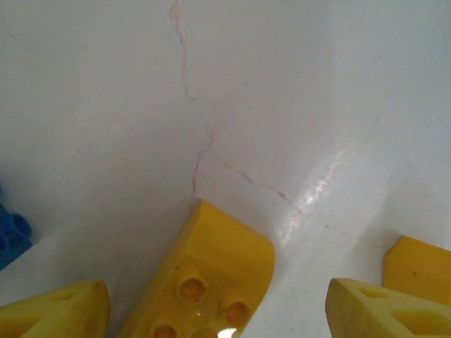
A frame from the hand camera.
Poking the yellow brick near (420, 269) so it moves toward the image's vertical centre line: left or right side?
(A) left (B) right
B
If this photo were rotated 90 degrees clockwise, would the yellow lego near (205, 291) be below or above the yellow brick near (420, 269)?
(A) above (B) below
A
